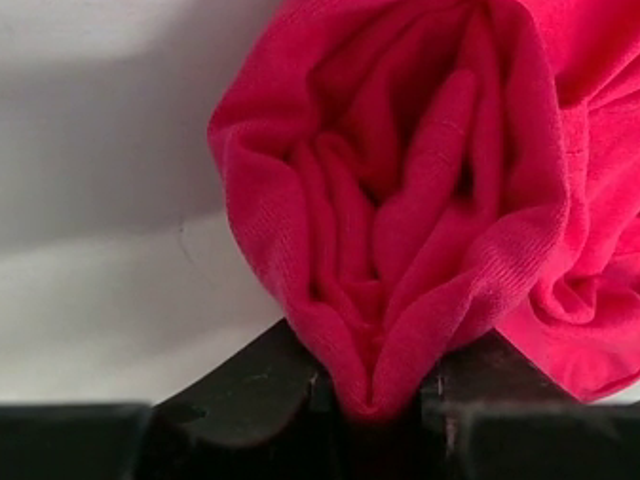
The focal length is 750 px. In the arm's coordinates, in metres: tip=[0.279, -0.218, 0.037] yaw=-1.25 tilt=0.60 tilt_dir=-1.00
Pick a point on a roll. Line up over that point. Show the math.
Roll: at (534, 82)
Going straight down, the gripper lands at: (332, 192)
Gap right in the picture ≈ 0.026 m
Gap up in the picture ≈ 0.038 m
Picture right, in the arm's axes = (cos(yaw), sin(yaw)) = (cos(-1.25), sin(-1.25)) = (0.315, -0.949)
Picture up, in the arm's axes = (-sin(yaw), cos(yaw)) = (0.949, 0.315)
Move = gap right · picture right + gap up · picture up = 0.026 · (0.315, -0.949) + 0.038 · (0.949, 0.315) = (0.044, -0.013) m
Target = tip + move = (0.279, -0.218) + (0.044, -0.013) = (0.323, -0.231) m
Length of the move = √(0.044² + (-0.013)²) = 0.046 m
Lined up before moving (within 0.02 m)? 0.046 ≥ 0.02, so no
